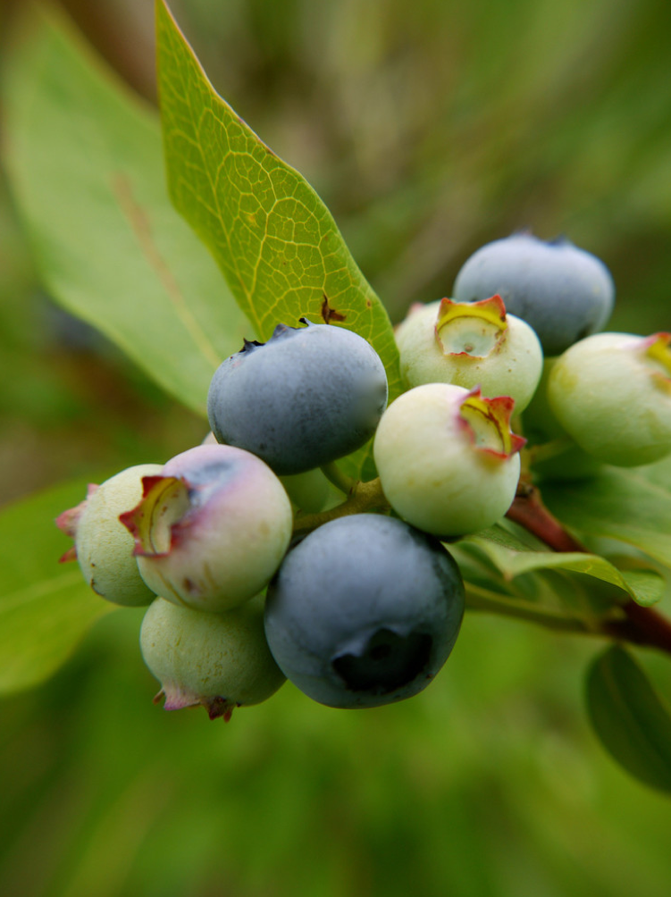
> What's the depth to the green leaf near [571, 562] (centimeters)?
6.3 cm
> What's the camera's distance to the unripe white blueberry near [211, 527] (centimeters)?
6.2 cm
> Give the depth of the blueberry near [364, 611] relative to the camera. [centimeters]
6.2 cm
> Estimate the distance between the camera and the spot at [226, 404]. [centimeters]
6.7 cm
